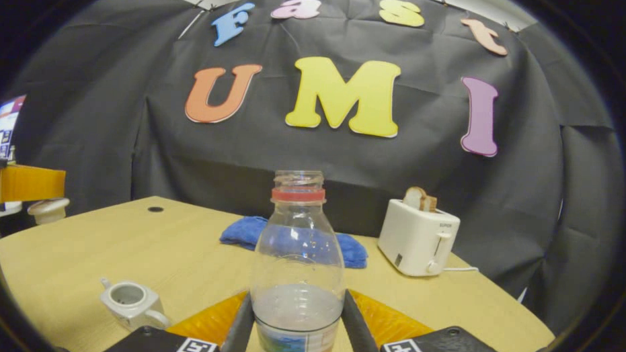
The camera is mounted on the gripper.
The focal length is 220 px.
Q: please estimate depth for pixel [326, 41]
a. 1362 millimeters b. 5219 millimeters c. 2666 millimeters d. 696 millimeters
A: d.
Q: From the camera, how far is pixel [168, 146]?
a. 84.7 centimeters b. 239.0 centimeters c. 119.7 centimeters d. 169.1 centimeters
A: a.
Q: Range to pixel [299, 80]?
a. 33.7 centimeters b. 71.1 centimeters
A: b.
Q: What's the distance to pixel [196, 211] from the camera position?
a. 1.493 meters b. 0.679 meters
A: b.
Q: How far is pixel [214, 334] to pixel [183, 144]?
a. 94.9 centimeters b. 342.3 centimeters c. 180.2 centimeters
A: a.
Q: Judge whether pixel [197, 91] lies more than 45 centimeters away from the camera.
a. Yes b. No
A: a.
